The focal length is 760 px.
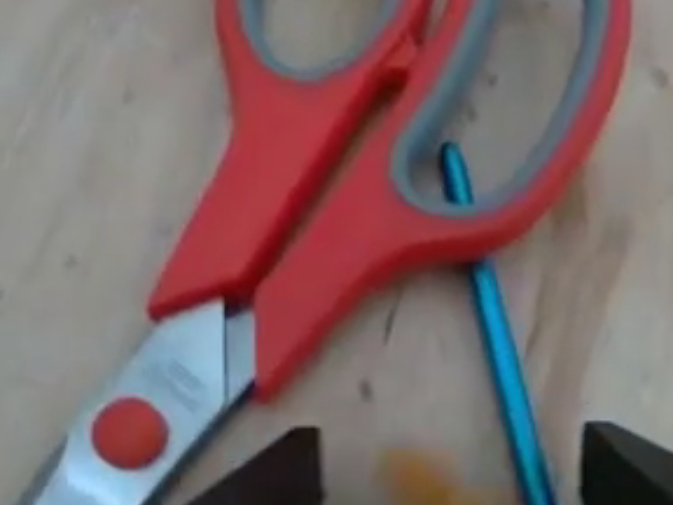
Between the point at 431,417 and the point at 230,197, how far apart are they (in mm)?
47

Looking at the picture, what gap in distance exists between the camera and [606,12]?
0.13 metres

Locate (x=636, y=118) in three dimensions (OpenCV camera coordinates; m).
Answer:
(0.055, -0.024, 0.138)

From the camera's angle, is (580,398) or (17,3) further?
(17,3)

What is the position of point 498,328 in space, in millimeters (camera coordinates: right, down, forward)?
(26, 12, 117)

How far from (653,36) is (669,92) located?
0.042 ft

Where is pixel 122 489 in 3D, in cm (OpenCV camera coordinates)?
(-3.0, 3.4, 10.6)

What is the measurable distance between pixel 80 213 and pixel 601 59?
90mm

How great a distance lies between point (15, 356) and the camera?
0.389 ft

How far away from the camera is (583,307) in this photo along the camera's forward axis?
123 mm

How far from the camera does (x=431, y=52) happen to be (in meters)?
0.13

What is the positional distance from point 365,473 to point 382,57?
0.07m

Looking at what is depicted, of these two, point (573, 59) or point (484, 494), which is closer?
point (484, 494)

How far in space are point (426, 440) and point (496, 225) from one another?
0.114 ft

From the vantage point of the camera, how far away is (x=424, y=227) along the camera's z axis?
0.12 meters

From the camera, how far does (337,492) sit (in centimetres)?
11.0

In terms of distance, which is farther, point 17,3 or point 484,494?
point 17,3

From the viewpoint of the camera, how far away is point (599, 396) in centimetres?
11.6

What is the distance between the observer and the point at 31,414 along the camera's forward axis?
0.12 meters

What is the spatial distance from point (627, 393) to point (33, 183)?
0.10m

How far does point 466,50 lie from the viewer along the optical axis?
0.428ft
